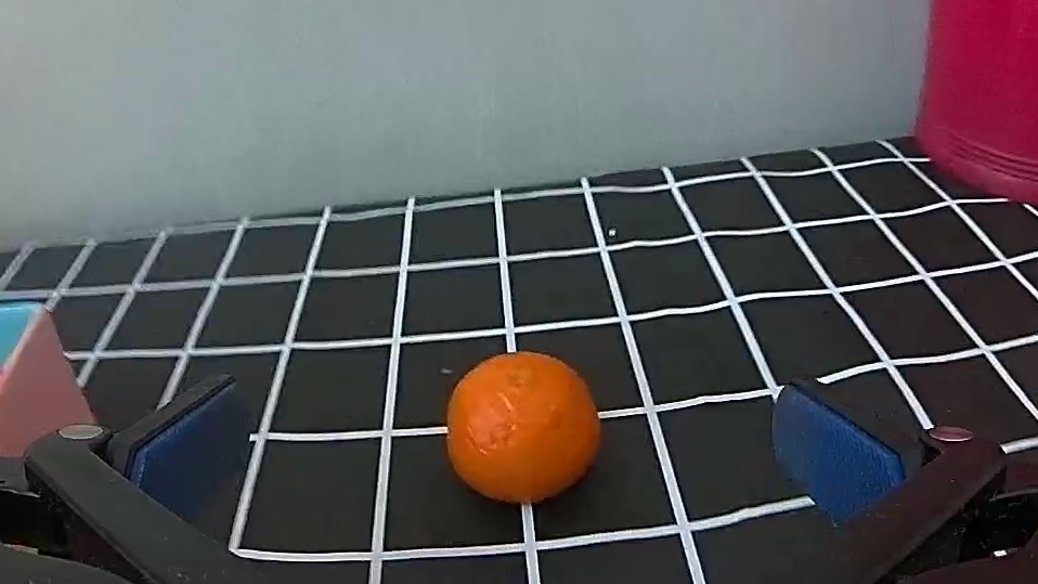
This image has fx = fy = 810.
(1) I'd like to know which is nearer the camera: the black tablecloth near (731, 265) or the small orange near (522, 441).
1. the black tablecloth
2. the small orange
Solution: 2. the small orange
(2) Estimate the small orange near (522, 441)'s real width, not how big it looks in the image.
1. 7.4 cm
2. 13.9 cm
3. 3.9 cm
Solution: 3. 3.9 cm
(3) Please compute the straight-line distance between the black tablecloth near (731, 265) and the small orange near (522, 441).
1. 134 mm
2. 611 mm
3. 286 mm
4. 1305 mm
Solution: 1. 134 mm
